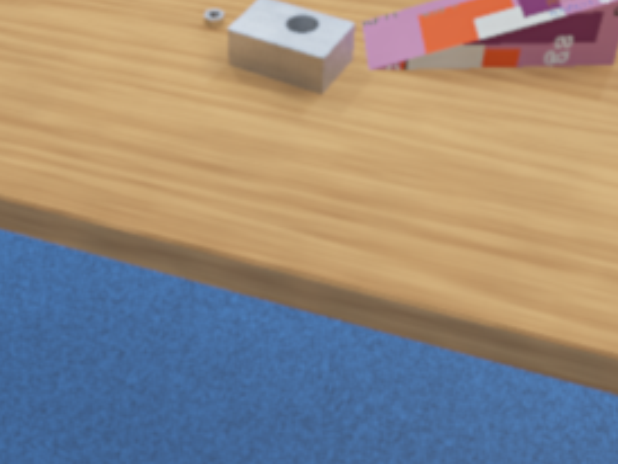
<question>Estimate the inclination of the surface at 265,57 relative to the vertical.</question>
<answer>about 0 degrees</answer>
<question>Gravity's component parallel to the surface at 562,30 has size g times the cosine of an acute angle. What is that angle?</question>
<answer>about 0 degrees</answer>
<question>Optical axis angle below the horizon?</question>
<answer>about 44 degrees</answer>
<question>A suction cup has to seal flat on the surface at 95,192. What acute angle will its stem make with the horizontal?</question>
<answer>about 90 degrees</answer>
